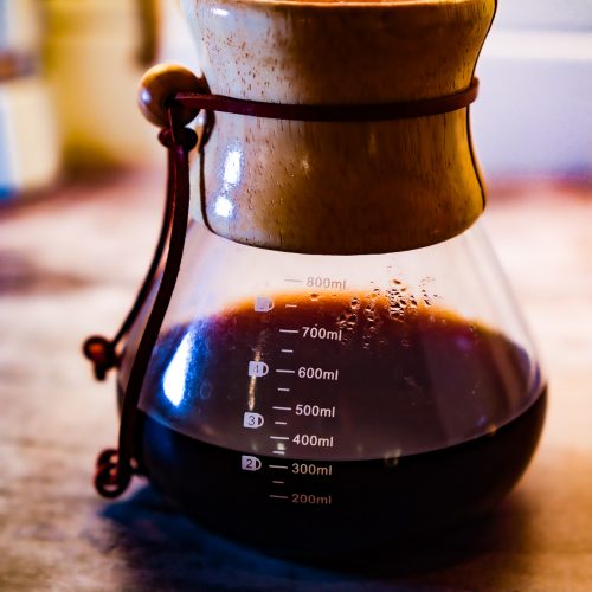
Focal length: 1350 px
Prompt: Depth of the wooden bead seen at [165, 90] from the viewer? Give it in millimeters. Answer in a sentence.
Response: The wooden bead seen at [165, 90] appears at a camera distance of 414 millimeters.

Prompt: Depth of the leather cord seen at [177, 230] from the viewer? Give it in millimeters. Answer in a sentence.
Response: The leather cord seen at [177, 230] appears at a camera distance of 422 millimeters.

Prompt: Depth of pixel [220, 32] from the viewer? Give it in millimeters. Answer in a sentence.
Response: Pixel [220, 32] appears at a camera distance of 398 millimeters.

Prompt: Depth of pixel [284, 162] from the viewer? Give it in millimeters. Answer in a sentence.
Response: Pixel [284, 162] appears at a camera distance of 404 millimeters.

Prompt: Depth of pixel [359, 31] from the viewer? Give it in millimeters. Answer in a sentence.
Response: Pixel [359, 31] appears at a camera distance of 384 millimeters.

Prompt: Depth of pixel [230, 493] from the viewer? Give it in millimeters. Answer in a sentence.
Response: Pixel [230, 493] appears at a camera distance of 411 millimeters.

